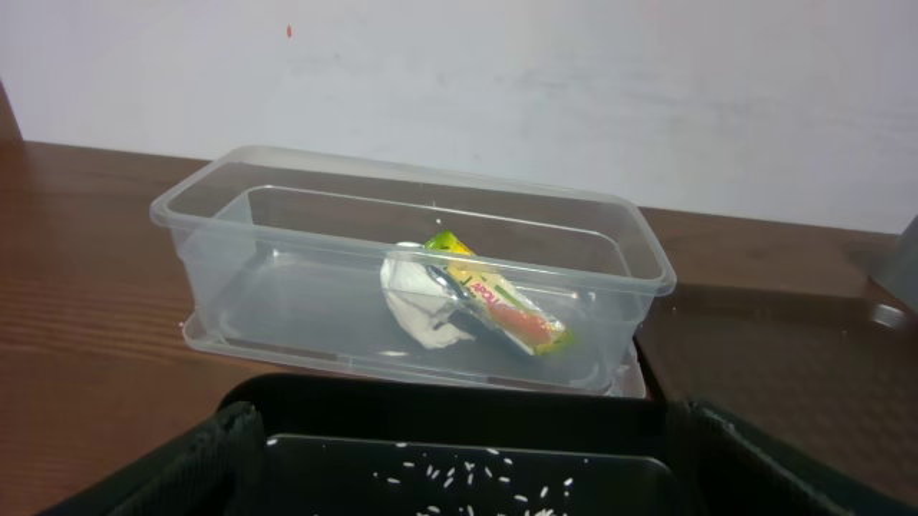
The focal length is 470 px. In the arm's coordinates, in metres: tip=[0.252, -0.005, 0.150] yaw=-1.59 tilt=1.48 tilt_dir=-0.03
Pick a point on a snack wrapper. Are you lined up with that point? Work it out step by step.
Snack wrapper: at (508, 313)
Where the gripper would land if lowered straight down: below the image
Gap right in the image: about 0.042 m
Gap up in the image: about 0.168 m
Image right, in the arm's axes = (cos(yaw), sin(yaw)) = (cos(-1.59), sin(-1.59)) = (-0.019, -1.000)
Image up, in the arm's axes = (-sin(yaw), cos(yaw)) = (1.000, -0.019)
Move = gap right * image right + gap up * image up = 0.042 * (-0.019, -1.000) + 0.168 * (1.000, -0.019) = (0.167, -0.045) m
Goal = tip + move = (0.252, -0.005) + (0.167, -0.045) = (0.419, -0.050) m
Distance to move = sqrt(0.167^2 + (-0.045)^2) = 0.173 m
Lined up (within 0.02 m)? 0.173 >= 0.02, so no
